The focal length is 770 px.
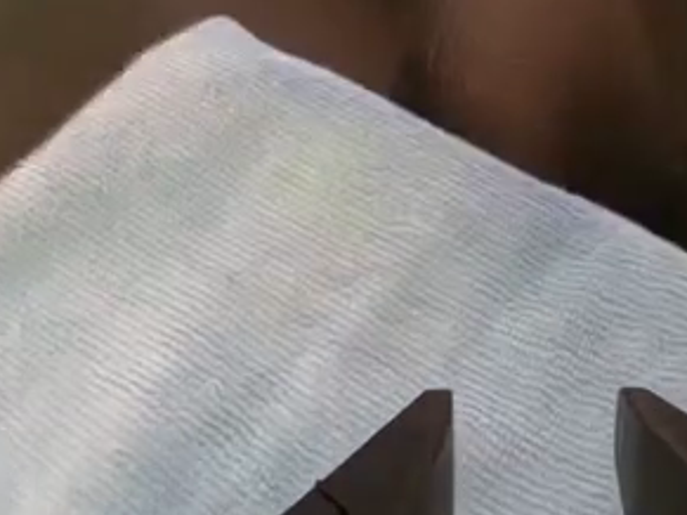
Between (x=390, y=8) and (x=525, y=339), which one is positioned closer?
(x=525, y=339)

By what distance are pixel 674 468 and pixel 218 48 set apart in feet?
0.607

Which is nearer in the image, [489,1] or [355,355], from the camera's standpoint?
[355,355]

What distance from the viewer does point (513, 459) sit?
14.4 centimetres

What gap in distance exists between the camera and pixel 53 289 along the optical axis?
0.638ft

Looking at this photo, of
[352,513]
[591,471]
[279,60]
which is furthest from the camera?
[279,60]

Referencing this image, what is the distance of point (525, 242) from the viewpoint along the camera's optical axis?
6.92 inches

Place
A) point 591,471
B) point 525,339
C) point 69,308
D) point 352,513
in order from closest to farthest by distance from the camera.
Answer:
1. point 352,513
2. point 591,471
3. point 525,339
4. point 69,308

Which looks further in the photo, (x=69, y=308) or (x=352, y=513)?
(x=69, y=308)

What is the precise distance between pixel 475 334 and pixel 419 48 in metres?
0.098

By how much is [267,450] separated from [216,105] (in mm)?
99

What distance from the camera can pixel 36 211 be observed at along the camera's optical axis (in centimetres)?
20.7

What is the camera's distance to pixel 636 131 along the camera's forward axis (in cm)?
19.1

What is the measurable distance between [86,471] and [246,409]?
35 millimetres

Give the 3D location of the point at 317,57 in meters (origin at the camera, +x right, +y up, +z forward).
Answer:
(-0.007, 0.058, 0.230)

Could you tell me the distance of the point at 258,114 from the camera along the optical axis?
0.688ft

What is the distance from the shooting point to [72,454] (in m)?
0.169

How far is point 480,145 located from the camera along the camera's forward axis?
0.649 ft

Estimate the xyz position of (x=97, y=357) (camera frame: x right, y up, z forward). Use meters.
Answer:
(-0.054, -0.023, 0.181)

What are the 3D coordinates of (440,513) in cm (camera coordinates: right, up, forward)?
(1.1, -2.9, 8.4)

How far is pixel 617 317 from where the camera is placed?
0.156 meters

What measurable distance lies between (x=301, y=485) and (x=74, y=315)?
0.235ft
